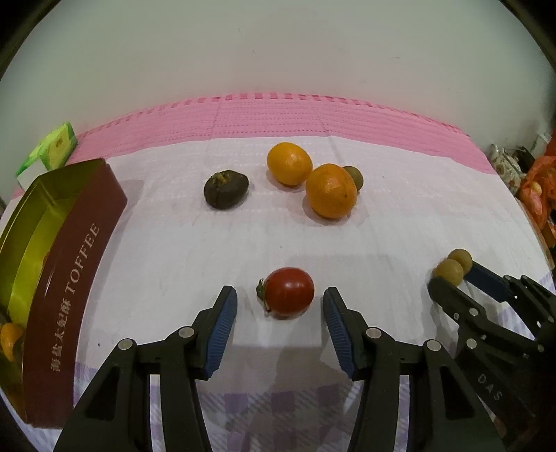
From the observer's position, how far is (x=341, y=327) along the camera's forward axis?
0.268ft

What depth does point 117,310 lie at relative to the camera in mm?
111

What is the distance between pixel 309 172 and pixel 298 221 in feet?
0.14

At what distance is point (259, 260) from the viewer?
0.463ft

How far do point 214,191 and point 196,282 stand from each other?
0.07 meters

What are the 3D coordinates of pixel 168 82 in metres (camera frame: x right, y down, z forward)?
(-0.197, -0.271, 0.269)

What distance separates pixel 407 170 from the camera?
0.22m

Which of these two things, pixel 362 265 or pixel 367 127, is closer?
pixel 362 265

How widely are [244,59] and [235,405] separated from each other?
16.70 inches

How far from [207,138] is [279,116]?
109mm

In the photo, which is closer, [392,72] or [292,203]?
[292,203]

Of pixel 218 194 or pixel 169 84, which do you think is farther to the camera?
pixel 169 84

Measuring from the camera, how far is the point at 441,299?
0.376 ft

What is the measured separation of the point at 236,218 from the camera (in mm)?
161

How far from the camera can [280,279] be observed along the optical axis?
0.358 feet

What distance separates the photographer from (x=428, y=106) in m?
0.32

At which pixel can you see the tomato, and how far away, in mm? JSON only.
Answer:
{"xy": [286, 293], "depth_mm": 108}

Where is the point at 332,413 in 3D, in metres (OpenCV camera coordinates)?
(0.030, 0.100, 0.086)
